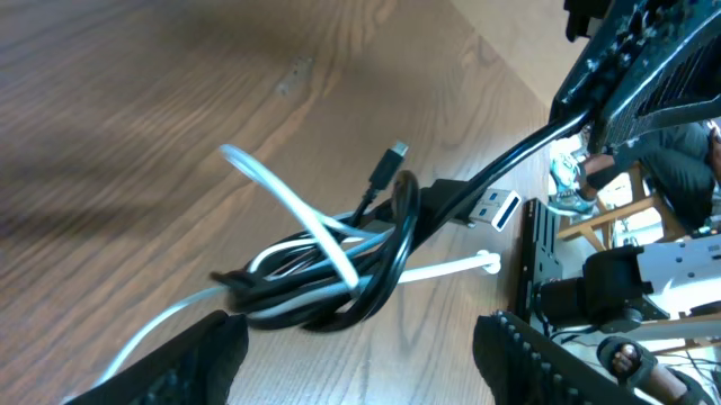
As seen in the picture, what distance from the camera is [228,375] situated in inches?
3.54

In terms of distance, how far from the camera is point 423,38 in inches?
26.02

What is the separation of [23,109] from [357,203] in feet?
0.983

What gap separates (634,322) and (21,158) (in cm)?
59.2

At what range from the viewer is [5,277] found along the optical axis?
23.2 cm

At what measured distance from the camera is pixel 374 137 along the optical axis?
0.484 m

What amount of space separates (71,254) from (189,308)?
8.9 centimetres

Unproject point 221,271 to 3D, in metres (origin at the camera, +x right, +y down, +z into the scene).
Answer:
(-0.120, 0.058, 0.310)

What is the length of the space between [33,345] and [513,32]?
2.959ft

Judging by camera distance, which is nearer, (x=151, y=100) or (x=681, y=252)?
(x=151, y=100)

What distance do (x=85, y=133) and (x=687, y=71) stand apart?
1.201 ft

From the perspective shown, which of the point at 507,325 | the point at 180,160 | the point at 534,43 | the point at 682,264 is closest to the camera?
the point at 507,325

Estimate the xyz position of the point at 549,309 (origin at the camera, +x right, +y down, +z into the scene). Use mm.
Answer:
(249, 143, 487)

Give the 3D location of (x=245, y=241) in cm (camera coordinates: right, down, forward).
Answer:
(-10.7, 3.5, 33.1)

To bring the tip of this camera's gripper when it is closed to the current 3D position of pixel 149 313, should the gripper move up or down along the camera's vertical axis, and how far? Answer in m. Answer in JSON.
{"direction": "down", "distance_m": 0.048}

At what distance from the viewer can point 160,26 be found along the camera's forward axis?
0.363 meters

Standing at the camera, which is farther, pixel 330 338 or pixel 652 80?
pixel 330 338

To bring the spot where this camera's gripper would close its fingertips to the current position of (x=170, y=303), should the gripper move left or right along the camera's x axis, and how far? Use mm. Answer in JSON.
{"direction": "left", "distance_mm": 147}

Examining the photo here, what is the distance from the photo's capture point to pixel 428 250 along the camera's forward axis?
46.4cm

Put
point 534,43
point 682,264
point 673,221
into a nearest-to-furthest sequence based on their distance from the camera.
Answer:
point 682,264
point 534,43
point 673,221

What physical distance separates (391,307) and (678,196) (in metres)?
1.693

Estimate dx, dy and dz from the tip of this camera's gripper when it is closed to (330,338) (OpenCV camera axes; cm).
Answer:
(-3.0, 9.4, 24.9)

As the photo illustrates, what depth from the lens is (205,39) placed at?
0.388m

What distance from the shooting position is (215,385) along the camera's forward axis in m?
0.084

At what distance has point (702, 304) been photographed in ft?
1.243

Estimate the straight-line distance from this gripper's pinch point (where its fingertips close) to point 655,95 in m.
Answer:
0.108
